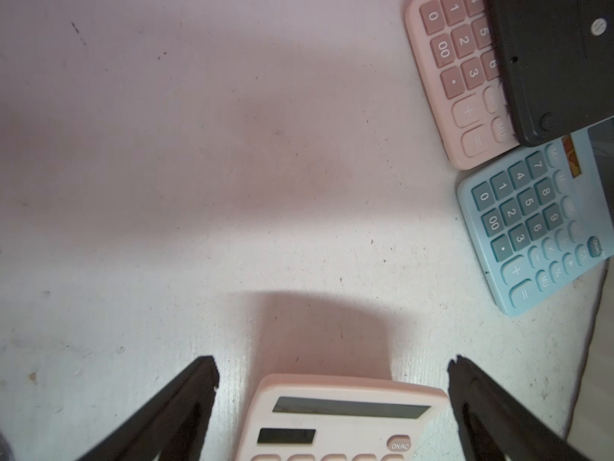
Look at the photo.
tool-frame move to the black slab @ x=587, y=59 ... 17.5 centimeters right, then 10.4 centimeters up, then 14.1 centimeters forward
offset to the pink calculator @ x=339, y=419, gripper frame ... 0.6 centimeters right, then 8.6 centimeters down, then 3.1 centimeters forward
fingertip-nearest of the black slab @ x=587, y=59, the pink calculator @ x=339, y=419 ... The pink calculator
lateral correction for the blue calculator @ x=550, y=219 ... 17.9 centimeters right
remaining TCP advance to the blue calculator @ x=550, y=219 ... 12.5 centimeters
